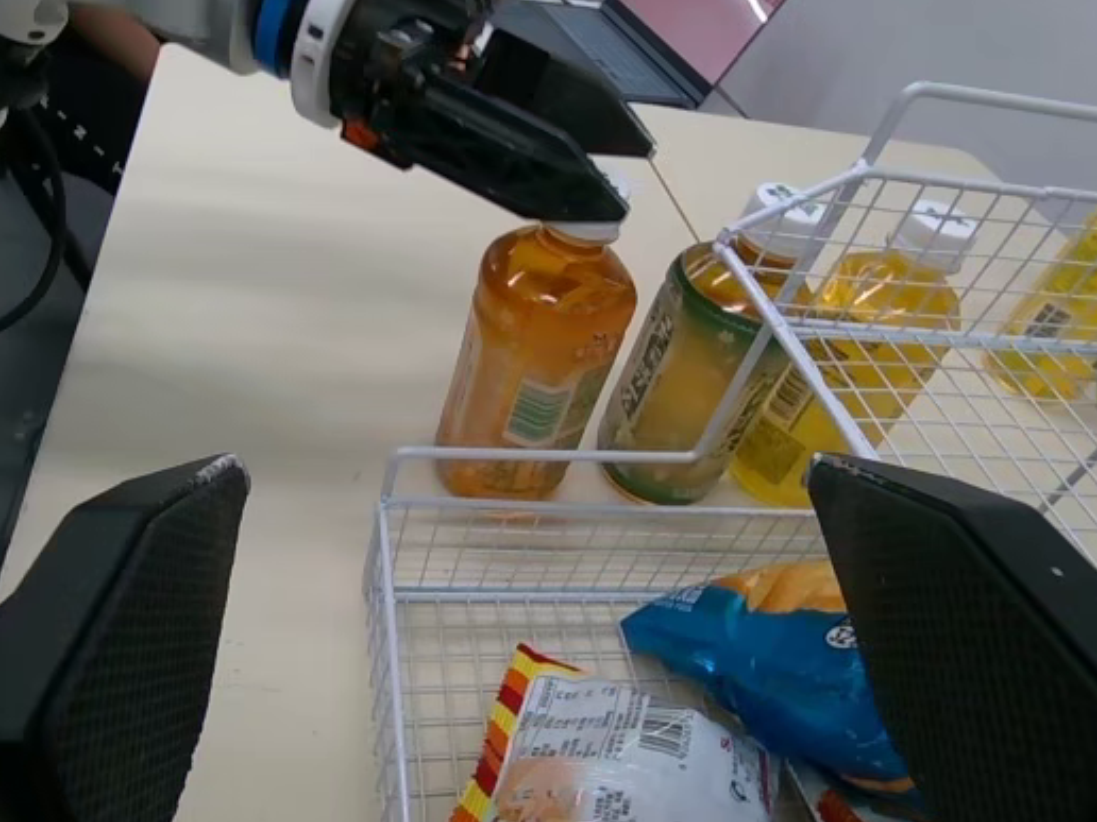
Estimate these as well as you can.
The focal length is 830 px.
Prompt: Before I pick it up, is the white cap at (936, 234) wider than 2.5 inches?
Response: No.

